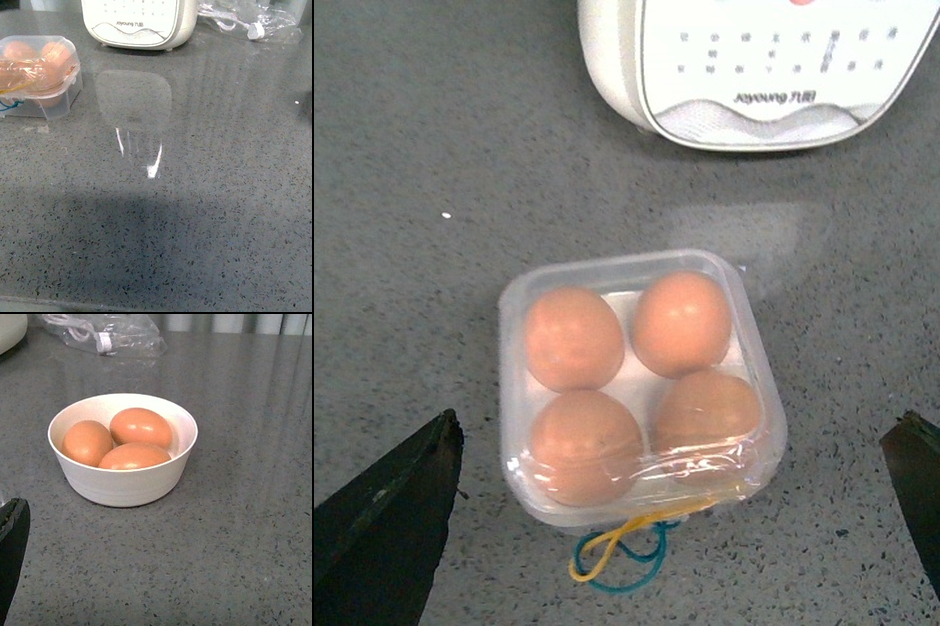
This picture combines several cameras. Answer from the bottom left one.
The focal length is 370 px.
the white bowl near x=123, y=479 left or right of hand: Left
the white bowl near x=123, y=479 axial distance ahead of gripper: 4.9 inches
